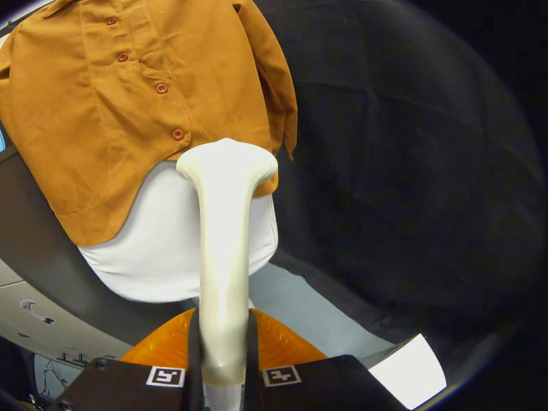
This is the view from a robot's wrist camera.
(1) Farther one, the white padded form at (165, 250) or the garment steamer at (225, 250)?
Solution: The white padded form.
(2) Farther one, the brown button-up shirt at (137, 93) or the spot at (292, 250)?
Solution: The spot at (292, 250).
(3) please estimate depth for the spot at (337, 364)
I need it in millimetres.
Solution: 66 mm.
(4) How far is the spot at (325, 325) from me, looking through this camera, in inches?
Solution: 46.5 in.
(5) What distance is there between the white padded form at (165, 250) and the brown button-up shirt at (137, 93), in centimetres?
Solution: 26.0 cm.
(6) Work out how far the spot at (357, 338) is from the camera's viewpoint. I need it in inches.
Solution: 45.8 in.
